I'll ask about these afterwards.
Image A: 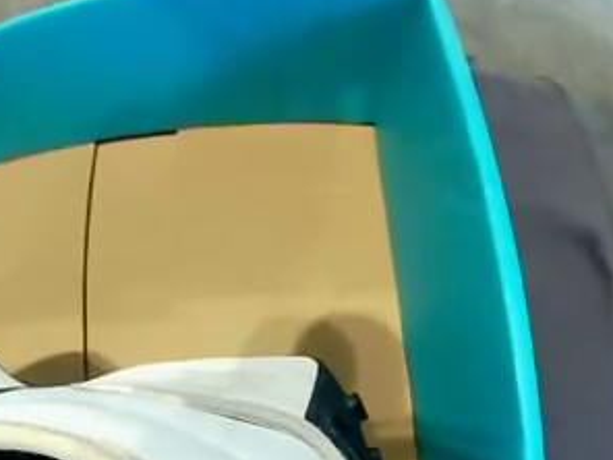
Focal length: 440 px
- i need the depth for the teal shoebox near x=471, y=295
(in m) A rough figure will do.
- 0.17 m
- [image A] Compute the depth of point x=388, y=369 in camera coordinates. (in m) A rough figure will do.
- 0.26 m
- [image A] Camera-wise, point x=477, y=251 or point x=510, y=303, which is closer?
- point x=510, y=303
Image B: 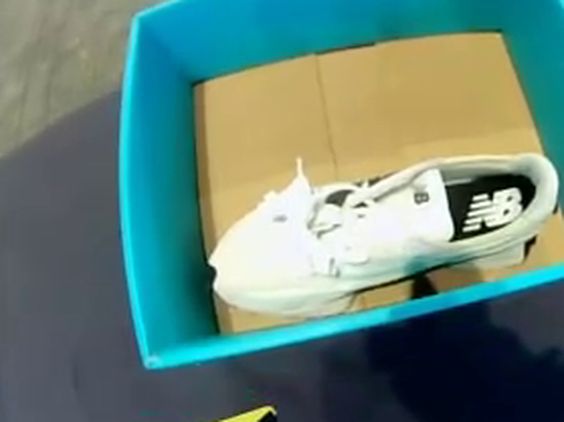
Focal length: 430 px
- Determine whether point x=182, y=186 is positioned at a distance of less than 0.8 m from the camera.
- yes
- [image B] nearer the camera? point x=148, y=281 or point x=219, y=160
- point x=148, y=281
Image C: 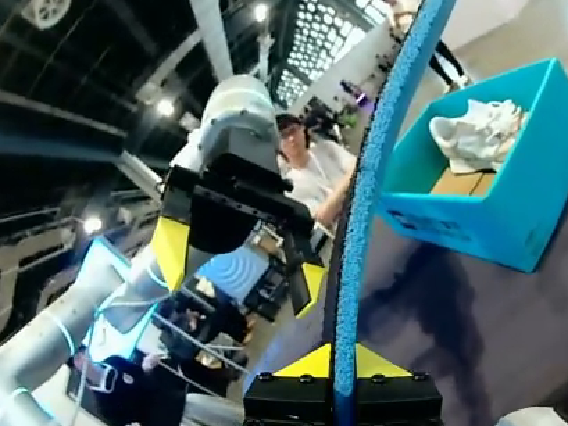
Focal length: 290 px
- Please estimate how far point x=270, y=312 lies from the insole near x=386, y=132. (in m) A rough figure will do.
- 3.71 m
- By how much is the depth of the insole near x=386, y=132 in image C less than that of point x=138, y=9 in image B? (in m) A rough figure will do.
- 1.59 m
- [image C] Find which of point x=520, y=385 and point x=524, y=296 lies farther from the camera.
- point x=524, y=296
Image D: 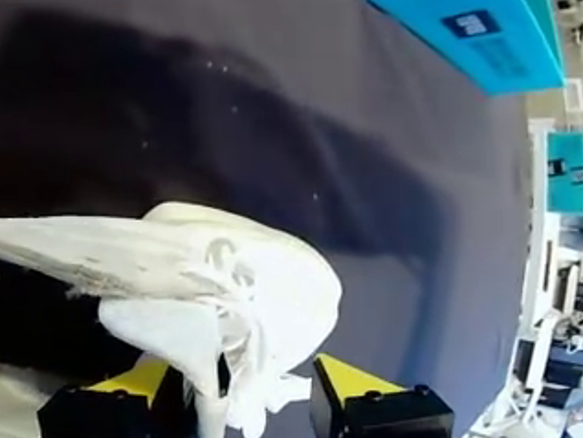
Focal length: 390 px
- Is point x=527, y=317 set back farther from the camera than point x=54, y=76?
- yes
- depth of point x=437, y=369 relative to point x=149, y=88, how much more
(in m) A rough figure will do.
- 0.28 m
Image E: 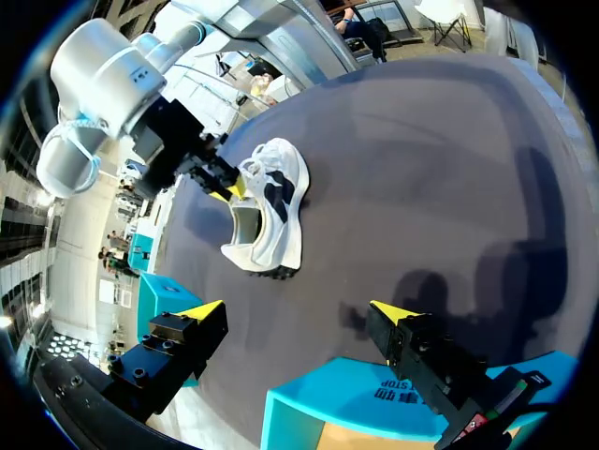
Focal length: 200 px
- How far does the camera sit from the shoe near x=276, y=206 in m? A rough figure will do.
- 0.31 m
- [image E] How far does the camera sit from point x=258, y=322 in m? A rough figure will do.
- 0.34 m
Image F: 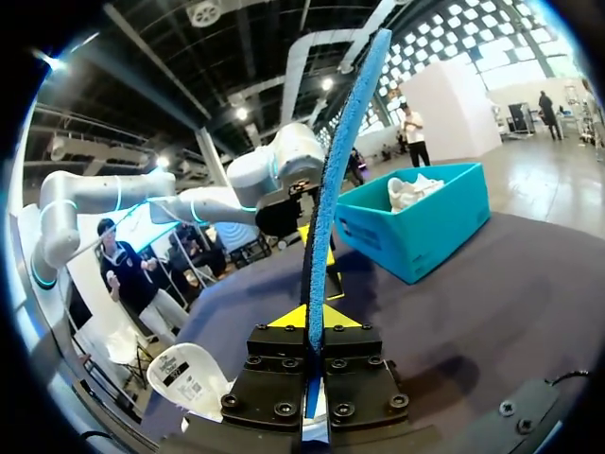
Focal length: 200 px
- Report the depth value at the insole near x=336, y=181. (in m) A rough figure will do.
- 0.07 m
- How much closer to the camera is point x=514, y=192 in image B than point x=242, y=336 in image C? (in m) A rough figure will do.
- 3.39 m
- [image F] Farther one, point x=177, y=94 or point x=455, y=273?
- point x=177, y=94
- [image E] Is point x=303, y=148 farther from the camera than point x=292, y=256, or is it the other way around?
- point x=303, y=148
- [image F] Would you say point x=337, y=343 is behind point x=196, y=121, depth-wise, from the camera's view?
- no
